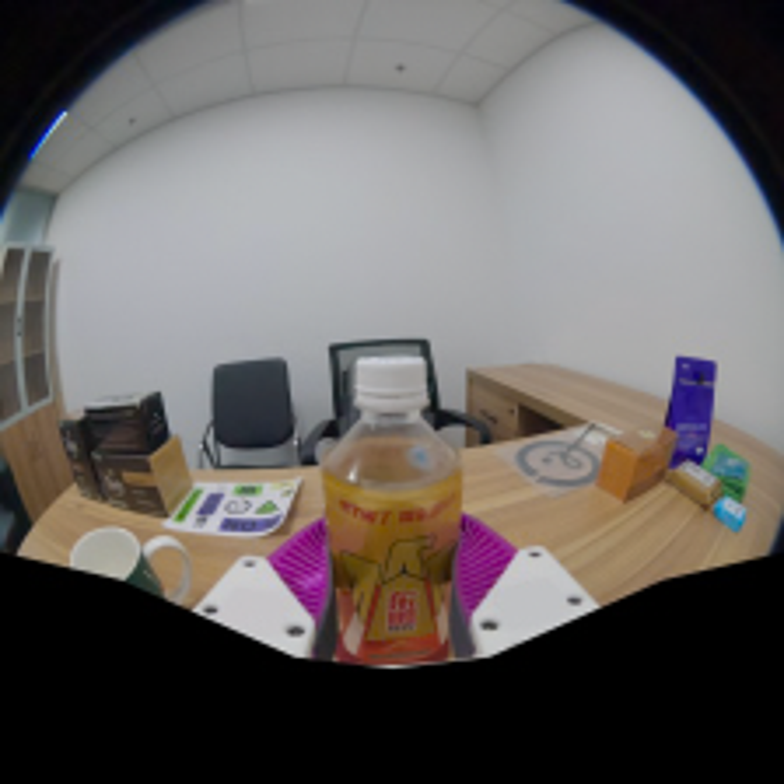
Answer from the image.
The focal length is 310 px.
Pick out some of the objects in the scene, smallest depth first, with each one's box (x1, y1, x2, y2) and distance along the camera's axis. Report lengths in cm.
1. brown small box: [595, 427, 676, 500], 29.2 cm
2. printed paper sheet: [164, 480, 301, 539], 36.1 cm
3. wooden cabinet: [466, 371, 564, 448], 102.3 cm
4. black office chair: [301, 340, 490, 466], 116.6 cm
5. black office chair: [200, 357, 301, 469], 122.0 cm

